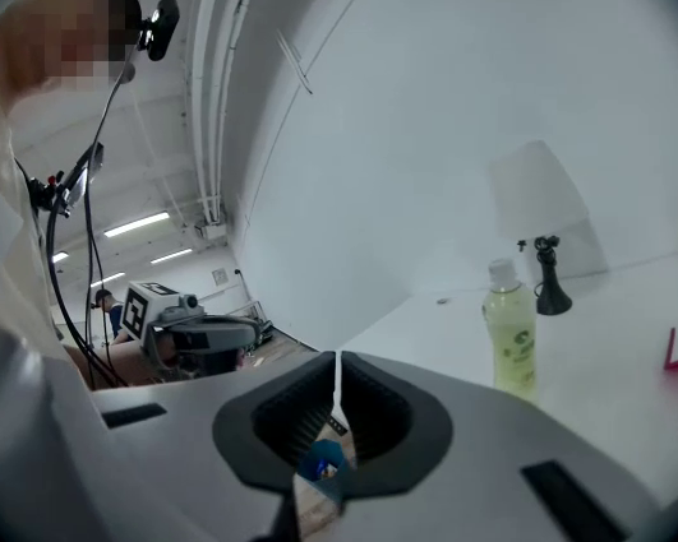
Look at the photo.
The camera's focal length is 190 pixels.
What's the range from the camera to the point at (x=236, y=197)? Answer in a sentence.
Along the camera's viewing axis, the point at (x=236, y=197) is 284.5 cm out.
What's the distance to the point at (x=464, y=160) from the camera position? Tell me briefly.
The depth of the point at (x=464, y=160) is 48.9 cm.
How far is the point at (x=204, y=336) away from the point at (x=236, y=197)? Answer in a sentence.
The actual distance between the point at (x=204, y=336) and the point at (x=236, y=197) is close to 335.0 cm.
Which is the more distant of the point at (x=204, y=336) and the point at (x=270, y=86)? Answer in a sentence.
As for the point at (x=204, y=336) and the point at (x=270, y=86), the farther away is the point at (x=270, y=86).
